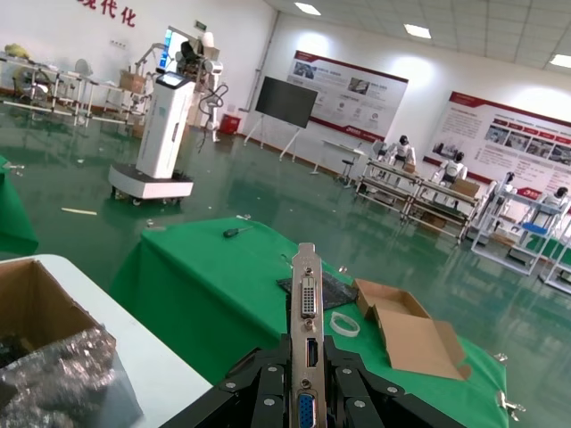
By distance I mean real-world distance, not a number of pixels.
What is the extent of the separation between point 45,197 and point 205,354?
8.191ft

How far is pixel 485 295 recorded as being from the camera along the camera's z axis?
4.292 m

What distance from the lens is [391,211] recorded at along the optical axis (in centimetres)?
702.3

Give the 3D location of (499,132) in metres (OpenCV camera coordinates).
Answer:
(4.129, -1.635, 6.753)

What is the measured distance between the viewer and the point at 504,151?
6.743 meters

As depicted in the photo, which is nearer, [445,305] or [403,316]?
[403,316]

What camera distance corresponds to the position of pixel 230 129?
337.44 inches

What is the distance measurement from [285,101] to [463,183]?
4.108 meters

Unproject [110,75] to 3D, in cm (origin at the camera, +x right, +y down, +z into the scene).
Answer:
(-322.3, -256.5, 630.3)

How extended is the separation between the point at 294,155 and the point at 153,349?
26.181 ft

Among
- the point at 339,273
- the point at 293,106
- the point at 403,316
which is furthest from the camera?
the point at 293,106

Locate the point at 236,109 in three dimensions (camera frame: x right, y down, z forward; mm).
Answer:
(-1276, -2707, 8835)

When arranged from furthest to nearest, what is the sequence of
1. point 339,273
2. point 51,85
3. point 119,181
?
point 51,85 → point 119,181 → point 339,273

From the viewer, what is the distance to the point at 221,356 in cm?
101.5

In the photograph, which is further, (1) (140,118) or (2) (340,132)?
(2) (340,132)

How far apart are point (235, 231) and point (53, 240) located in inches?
61.88

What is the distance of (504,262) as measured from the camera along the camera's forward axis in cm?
602.8

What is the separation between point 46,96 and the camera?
5.177 meters

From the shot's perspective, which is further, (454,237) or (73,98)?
(454,237)

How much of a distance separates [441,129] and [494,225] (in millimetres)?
2214

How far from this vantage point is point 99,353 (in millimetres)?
468

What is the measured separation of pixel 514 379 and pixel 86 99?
678.8 cm

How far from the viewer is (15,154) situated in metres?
3.381
